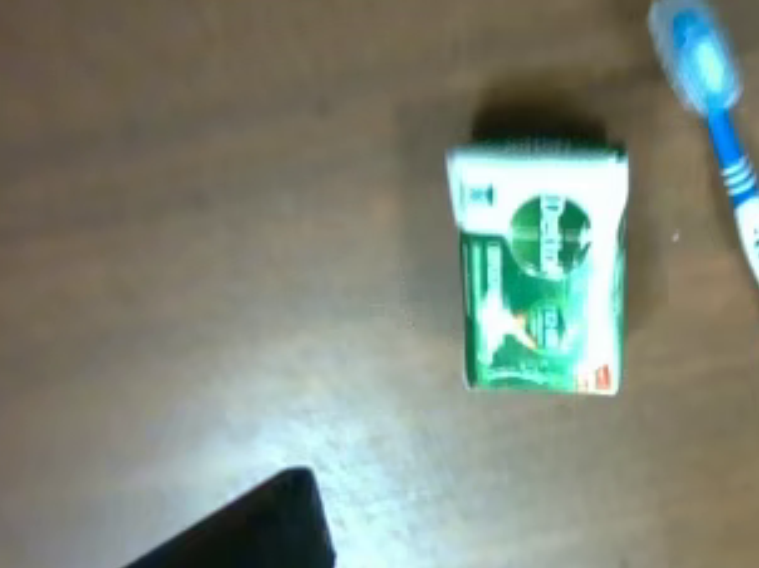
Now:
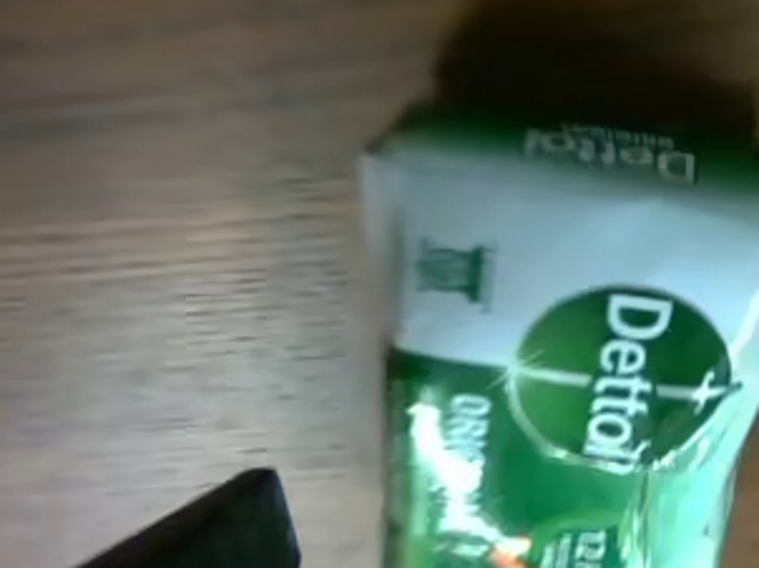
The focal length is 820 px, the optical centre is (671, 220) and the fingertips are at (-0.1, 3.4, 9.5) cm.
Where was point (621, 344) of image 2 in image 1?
[547, 219]
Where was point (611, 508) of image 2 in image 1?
[556, 297]
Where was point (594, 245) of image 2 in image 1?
[533, 180]
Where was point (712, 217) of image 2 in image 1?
[578, 166]
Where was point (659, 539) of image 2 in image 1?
[581, 313]
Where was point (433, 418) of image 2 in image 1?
[479, 260]
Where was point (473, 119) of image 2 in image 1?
[486, 140]
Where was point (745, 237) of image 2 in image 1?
[591, 173]
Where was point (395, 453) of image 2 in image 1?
[465, 280]
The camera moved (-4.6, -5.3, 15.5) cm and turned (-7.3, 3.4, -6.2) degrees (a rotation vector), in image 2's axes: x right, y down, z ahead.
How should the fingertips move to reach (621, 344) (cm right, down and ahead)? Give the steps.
Same point in image 1: (547, 219)
Lens distortion: small
Corrected for the turn = (547, 219) rotated by (7.3, -3.4, 6.2) degrees = (502, 97)
Parallax in y = 97 - 344 = -247 px
Pixels from centre = 97 - 220 = -123 px
Depth = (focal length × move down - pixels from centre × move ahead) / parallax = (820 × (-5.3) - (-123) × 15.5) / (-247) = (-4346 - (-1906.5)) / (-247) = -2439.5 / (-247) = 9.9 cm
Right of the camera = (x - centre x) × depth / focal length = (621 - 671) × 9.9 / 820 = -0.6 cm
Down from the camera = (y - centre y) × depth / focal length = (344 - 220) × 9.9 / 820 = 1.5 cm
Offset = (right, down, depth) - fingertips = (-0.6, 1.5, 9.9) - (-0.1, 3.4, 9.5) = (-0.5, -1.9, 0.4) cm
Between the fingers? maybe
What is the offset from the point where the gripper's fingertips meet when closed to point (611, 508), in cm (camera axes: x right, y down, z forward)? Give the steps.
Same point in image 1: (556, 297)
Lens distortion: small
Corrected for the turn = (556, 297) rotated by (7.3, -3.4, 6.2) degrees = (504, 177)
Parallax in y = 177 - 508 = -331 px
Pixels from centre = 177 - 220 = -43 px
Depth = (focal length × move down - pixels from centre × move ahead) / parallax = (820 × (-5.3) - (-43) × 15.5) / (-331) = (-4346 - (-666.5)) / (-331) = -3679.5 / (-331) = 11.1 cm
Right of the camera = (x - centre x) × depth / focal length = (611 - 671) × 11.1 / 820 = -0.8 cm
Down from the camera = (y - centre y) × depth / focal length = (508 - 220) × 11.1 / 820 = 3.9 cm
Offset = (right, down, depth) - fingertips = (-0.8, 3.9, 11.1) - (-0.1, 3.4, 9.5) = (-0.7, 0.5, 1.6) cm
Between the fingers? maybe
